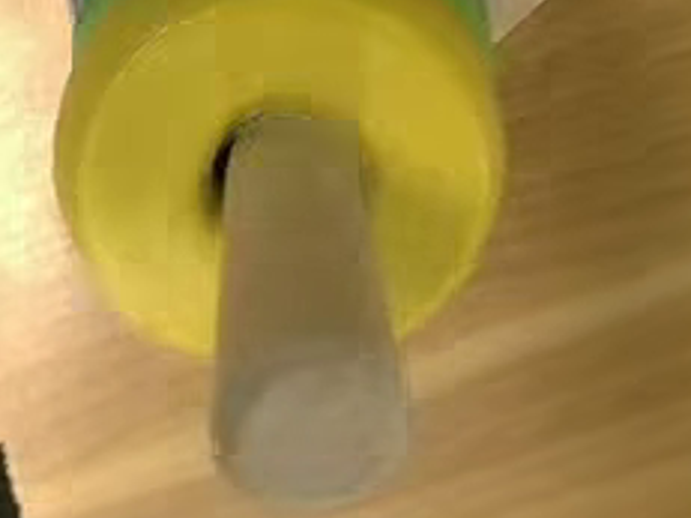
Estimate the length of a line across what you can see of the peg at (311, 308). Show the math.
Physical span ≈ 1.2 cm
Edge pixels: (219, 308), (387, 308)
Span in pixels = 387 - 219 = 168 px
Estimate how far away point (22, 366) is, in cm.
27.6
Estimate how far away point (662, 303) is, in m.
0.30
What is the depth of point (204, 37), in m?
0.12
